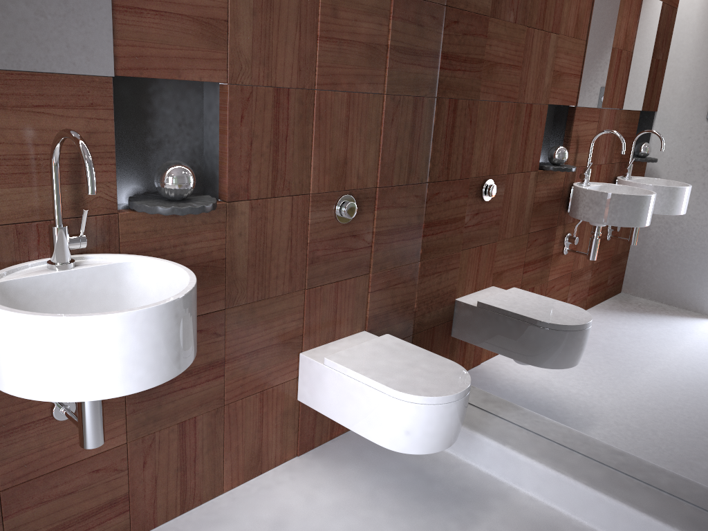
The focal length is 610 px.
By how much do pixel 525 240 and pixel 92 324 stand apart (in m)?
1.50

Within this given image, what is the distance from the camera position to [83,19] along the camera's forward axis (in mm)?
1320

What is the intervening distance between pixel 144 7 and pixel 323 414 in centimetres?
131

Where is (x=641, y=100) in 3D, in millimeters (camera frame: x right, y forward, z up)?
(844, 1797, 483)

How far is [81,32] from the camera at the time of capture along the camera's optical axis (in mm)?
1323

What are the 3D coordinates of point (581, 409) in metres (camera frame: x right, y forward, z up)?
(0.77, 2.08, -0.49)

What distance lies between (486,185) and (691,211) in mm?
673

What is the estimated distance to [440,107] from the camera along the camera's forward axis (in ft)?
7.47

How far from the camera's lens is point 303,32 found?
5.80ft

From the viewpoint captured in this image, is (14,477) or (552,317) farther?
(552,317)

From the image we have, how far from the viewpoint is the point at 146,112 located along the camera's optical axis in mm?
1601

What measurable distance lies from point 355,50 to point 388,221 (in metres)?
0.61

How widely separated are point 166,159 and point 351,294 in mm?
826

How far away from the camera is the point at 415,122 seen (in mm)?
2220

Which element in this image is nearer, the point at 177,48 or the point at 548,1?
the point at 177,48

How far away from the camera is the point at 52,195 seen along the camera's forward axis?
1.32 metres

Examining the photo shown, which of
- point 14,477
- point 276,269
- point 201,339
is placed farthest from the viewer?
point 276,269

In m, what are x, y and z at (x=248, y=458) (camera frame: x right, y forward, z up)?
(-0.35, 2.02, -0.64)

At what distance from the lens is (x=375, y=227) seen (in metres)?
2.20

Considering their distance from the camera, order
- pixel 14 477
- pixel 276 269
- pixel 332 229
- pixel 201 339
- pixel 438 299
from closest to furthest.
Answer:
pixel 14 477 → pixel 201 339 → pixel 276 269 → pixel 332 229 → pixel 438 299

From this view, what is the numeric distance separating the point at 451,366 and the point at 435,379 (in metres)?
0.13

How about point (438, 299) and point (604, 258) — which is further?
point (438, 299)

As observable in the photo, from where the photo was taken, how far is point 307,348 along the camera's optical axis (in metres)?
2.10
